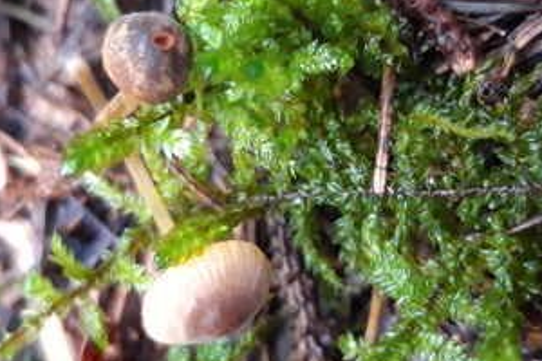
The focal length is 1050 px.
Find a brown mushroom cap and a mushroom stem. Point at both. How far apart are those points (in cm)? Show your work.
Brown mushroom cap: at (206, 295), depth ≈ 10.7 cm
Mushroom stem: at (132, 159), depth ≈ 11.1 cm
Gap in the image plane ≈ 1.6 cm
Depth gap = 11.1 - 10.7 = 0.4 cm
Distance = √(gap in the image plane² + depth gap²) = √(1.6² + 0.4²) = 1.6 cm
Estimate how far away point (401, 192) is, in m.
0.11
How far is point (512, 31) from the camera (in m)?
0.10
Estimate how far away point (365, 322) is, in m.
0.12
